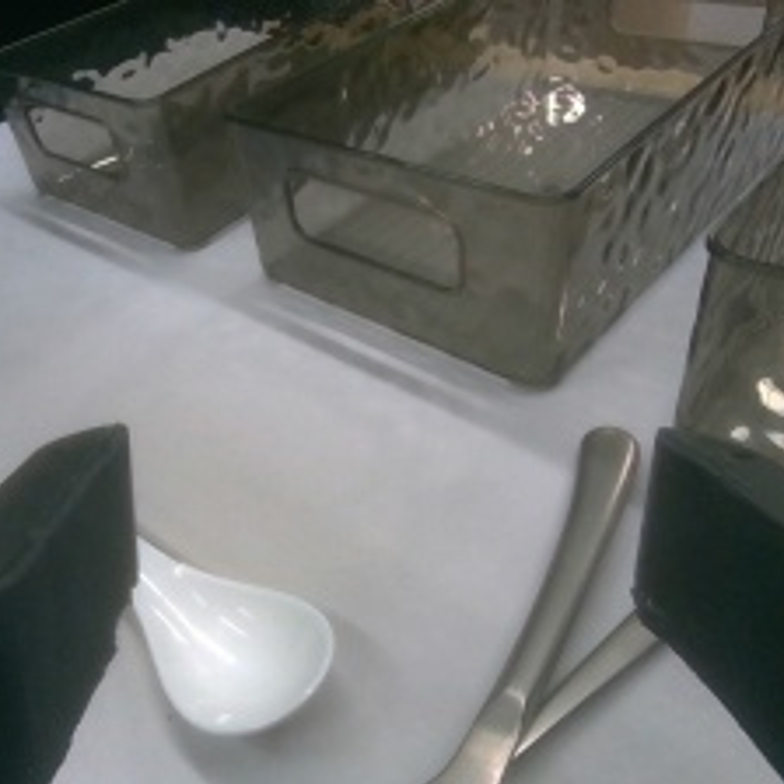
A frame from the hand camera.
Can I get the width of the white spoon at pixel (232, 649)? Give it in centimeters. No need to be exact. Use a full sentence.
The span of the white spoon at pixel (232, 649) from edge to edge is 4 cm.

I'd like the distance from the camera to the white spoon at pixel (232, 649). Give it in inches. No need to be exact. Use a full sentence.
Along the camera's viewing axis, the white spoon at pixel (232, 649) is 8 in out.

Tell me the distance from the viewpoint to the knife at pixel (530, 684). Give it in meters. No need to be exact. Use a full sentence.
The camera is separated from the knife at pixel (530, 684) by 0.19 m.

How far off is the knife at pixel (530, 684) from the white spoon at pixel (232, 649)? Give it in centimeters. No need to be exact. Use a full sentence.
The estimated distance from the knife at pixel (530, 684) to the white spoon at pixel (232, 649) is 8 cm.

